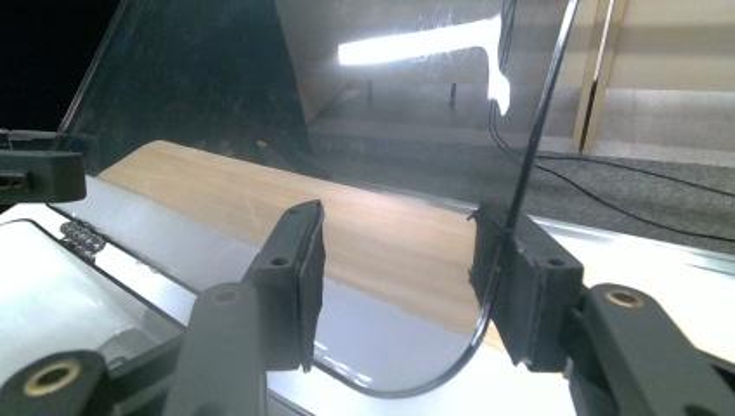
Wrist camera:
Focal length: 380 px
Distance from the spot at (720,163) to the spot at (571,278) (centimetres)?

147.2 centimetres

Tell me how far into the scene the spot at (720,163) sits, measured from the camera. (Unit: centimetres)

111.8 centimetres

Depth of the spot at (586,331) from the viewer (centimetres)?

6.4 centimetres

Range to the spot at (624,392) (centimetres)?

4.9 centimetres

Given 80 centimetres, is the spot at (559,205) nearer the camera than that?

no

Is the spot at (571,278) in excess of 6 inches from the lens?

no

